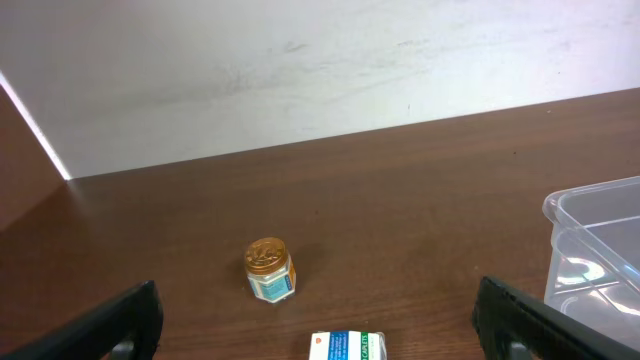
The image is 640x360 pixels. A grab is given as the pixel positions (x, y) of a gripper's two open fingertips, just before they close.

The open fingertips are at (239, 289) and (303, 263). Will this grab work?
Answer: Yes

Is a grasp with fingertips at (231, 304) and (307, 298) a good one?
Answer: No

